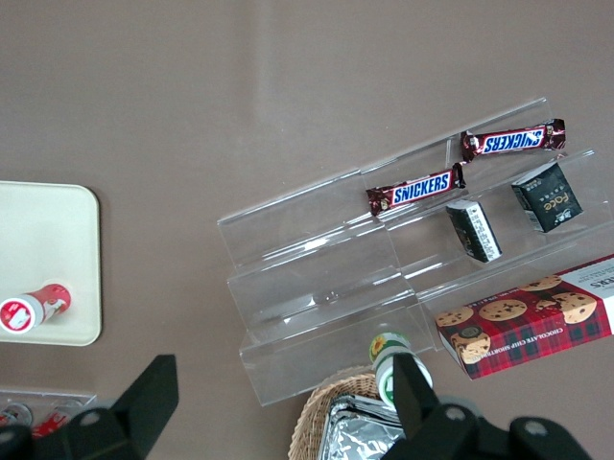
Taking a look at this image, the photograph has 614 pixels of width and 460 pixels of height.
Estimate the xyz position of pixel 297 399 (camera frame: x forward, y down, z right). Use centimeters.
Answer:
(62.2, 28.1, -2.4)

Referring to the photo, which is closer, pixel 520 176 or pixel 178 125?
pixel 520 176

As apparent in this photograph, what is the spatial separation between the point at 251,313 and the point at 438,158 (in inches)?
14.57

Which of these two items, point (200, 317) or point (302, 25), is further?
point (200, 317)

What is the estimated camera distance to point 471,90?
0.563m

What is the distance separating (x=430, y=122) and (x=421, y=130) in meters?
0.018

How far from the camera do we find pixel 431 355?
1.988ft

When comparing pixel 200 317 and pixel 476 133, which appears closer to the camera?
pixel 476 133

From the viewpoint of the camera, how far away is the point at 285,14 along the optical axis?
0.551 m

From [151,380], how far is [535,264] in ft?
1.884

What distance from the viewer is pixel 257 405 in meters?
0.622

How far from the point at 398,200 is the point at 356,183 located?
8.3cm

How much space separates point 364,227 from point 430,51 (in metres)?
0.274

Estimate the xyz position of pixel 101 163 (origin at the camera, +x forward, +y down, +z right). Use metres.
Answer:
(0.582, -0.097, -0.322)

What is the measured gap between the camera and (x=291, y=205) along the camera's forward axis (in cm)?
57.9

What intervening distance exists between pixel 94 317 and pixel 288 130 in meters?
0.424

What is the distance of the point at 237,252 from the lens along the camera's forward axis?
592mm

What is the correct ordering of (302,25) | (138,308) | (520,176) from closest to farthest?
(520,176)
(302,25)
(138,308)

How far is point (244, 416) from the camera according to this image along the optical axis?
62.6cm

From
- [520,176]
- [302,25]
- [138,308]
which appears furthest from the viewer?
[138,308]

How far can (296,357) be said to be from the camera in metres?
0.502

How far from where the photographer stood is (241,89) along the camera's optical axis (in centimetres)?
56.6

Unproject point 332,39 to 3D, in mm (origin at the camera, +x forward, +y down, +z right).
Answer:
(554, -272, 28)
